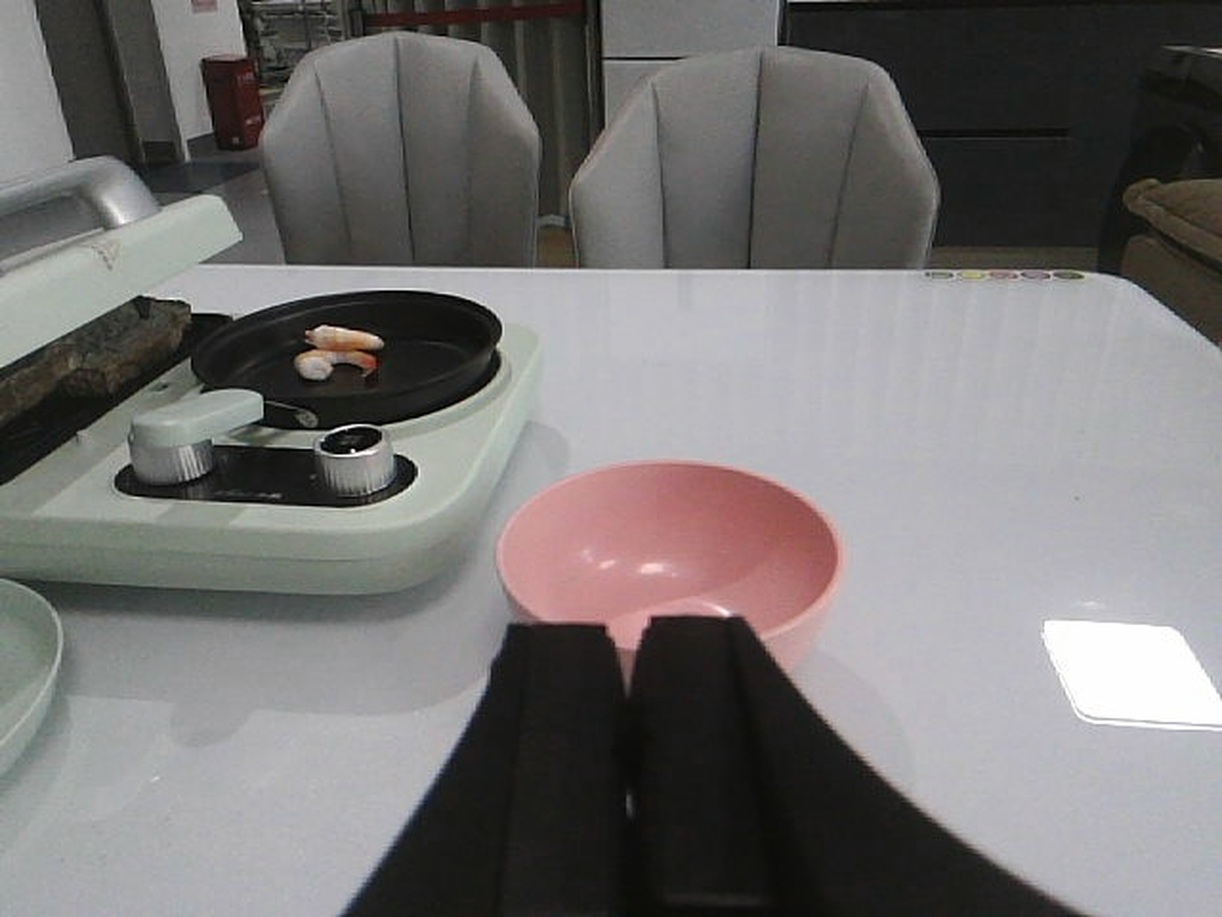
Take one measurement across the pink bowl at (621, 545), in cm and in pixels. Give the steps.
Real size ≈ 12.7 cm
Edge pixels: (499, 568), (839, 564)
Size in the image = √((839 - 499)² + (568 - 564)²) = 340 px
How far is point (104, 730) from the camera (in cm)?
36.0
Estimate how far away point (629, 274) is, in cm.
88.3
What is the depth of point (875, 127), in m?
1.201
